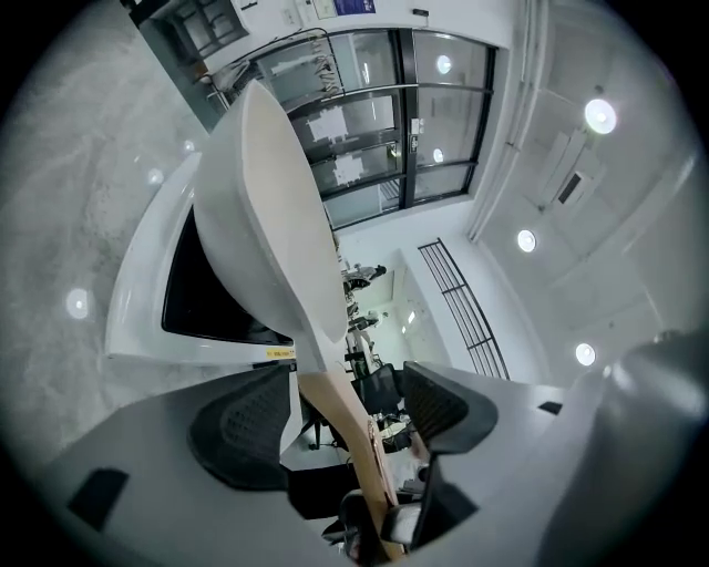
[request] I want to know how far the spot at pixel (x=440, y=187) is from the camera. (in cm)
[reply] 321.6 cm.
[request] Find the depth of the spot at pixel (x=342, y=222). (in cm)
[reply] 347.0 cm.
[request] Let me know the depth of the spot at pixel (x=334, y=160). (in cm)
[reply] 227.5 cm.
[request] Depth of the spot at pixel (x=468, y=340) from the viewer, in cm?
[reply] 313.9 cm.
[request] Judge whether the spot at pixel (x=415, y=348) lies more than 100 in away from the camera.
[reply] Yes.
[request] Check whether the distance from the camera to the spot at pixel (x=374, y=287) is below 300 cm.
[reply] No.
